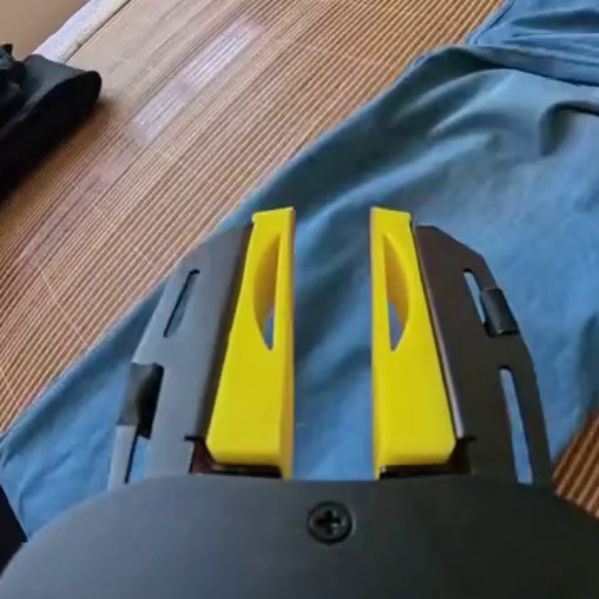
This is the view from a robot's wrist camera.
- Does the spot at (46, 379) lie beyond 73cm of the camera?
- No
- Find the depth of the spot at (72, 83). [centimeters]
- 40.3cm
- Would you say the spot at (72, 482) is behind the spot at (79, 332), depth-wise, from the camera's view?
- No
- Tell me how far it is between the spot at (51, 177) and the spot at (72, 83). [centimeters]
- 12.5cm
